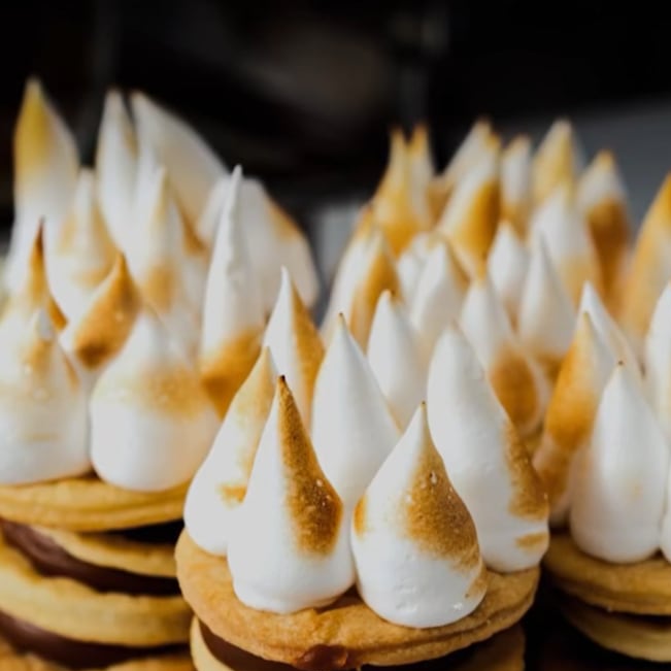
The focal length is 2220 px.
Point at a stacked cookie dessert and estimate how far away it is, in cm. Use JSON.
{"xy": [362, 641], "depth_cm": 36.3}
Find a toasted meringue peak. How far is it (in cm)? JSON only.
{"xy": [230, 305], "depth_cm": 43.3}
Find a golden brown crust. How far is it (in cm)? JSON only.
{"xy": [340, 617], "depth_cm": 36.6}
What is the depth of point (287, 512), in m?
0.36
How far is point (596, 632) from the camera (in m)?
0.40
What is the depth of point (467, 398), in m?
0.38
